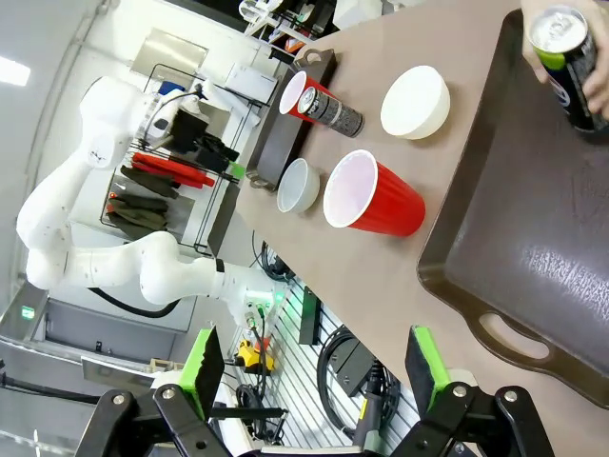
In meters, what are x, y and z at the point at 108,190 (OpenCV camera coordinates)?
(-2.356, -0.539, 3.667)

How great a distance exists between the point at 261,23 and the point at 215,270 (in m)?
2.355

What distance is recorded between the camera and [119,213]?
12.385 feet

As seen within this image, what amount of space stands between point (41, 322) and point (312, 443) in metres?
4.718

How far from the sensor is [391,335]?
422 millimetres

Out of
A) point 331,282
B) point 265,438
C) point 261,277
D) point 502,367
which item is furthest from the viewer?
point 261,277

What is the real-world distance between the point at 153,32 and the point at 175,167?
5.423 feet

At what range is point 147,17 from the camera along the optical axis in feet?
10.305

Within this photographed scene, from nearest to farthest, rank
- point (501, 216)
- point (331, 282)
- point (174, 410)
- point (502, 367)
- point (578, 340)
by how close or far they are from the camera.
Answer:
1. point (174, 410)
2. point (578, 340)
3. point (502, 367)
4. point (501, 216)
5. point (331, 282)

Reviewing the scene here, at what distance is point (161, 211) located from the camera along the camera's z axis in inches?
156.32

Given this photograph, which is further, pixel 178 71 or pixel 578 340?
pixel 178 71

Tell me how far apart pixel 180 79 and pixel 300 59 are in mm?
3249

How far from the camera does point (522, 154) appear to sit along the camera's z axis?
0.321 metres

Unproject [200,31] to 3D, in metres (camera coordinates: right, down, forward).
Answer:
(-1.221, -2.376, 3.411)

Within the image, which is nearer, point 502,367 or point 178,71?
point 502,367

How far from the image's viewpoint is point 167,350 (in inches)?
174.45

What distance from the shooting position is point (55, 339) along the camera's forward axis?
149.92 inches

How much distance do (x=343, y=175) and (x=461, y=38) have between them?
297mm

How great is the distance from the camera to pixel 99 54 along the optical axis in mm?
3111

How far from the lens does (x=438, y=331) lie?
0.364 metres

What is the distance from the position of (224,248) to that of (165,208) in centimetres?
88.0

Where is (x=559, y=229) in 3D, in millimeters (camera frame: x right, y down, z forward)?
(245, -6, 268)

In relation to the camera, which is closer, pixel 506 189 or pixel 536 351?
pixel 536 351
